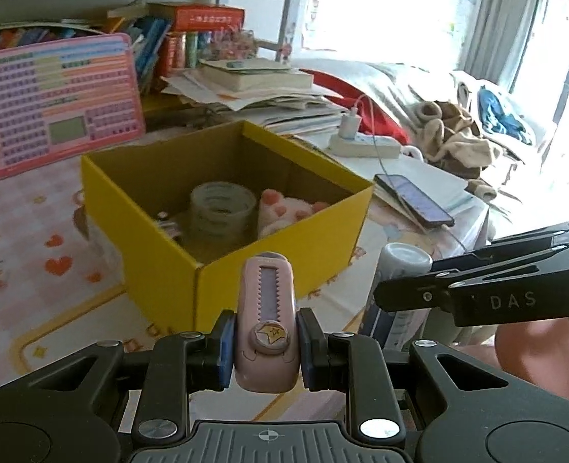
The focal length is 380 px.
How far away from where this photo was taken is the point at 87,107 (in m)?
0.59

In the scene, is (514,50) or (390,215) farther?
(514,50)

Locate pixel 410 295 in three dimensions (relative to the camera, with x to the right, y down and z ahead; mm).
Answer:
(67, 34, 194)

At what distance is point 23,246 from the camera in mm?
385

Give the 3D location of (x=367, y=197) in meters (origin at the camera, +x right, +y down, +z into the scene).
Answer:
(0.090, -0.037, 0.406)

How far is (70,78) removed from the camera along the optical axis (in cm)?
55.8

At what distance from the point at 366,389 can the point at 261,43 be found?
1001mm

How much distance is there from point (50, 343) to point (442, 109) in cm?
198.3

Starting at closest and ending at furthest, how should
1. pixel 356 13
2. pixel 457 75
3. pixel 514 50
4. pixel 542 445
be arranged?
1. pixel 542 445
2. pixel 356 13
3. pixel 457 75
4. pixel 514 50

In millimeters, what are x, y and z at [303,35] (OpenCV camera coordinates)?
(80, -768, 1354)

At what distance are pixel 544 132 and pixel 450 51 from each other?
124.9 cm

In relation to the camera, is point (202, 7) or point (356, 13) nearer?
point (202, 7)

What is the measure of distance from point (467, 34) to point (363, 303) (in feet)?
10.98

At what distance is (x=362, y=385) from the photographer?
75 millimetres

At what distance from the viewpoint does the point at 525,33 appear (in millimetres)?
2749

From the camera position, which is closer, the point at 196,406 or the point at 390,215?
the point at 196,406

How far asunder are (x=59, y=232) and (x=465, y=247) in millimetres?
603

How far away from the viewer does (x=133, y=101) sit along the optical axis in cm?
66.5

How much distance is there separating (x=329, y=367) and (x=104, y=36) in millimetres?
730

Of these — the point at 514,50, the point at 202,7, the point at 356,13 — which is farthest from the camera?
the point at 514,50

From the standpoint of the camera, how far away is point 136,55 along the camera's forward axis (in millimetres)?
698

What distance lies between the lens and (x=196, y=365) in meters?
0.09

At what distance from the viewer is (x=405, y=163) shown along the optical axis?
2.559 feet
